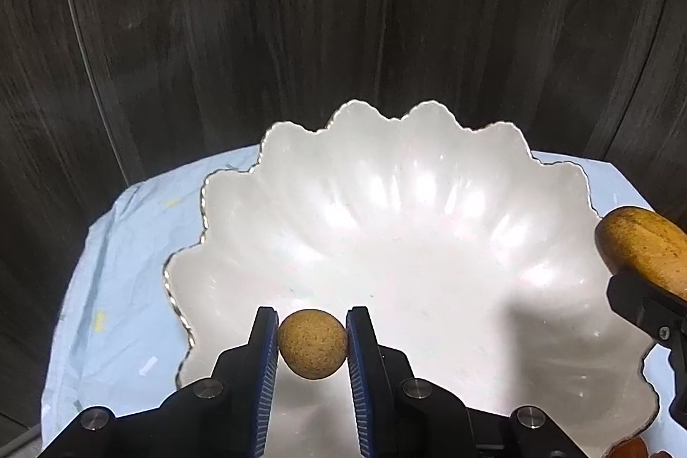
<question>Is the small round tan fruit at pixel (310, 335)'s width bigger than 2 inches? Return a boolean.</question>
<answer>False</answer>
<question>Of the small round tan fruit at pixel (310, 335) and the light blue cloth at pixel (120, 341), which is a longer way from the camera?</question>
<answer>The light blue cloth</answer>
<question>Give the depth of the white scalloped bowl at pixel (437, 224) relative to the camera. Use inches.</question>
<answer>10.7 inches</answer>
